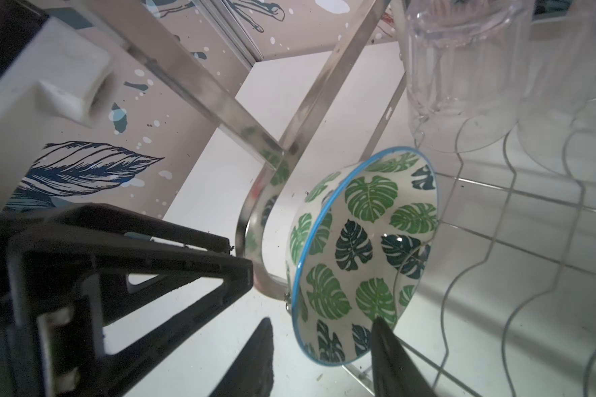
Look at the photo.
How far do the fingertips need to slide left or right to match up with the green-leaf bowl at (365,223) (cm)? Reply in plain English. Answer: That's 3.5 centimetres to the right.
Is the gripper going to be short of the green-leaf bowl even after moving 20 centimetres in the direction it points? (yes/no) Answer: No.
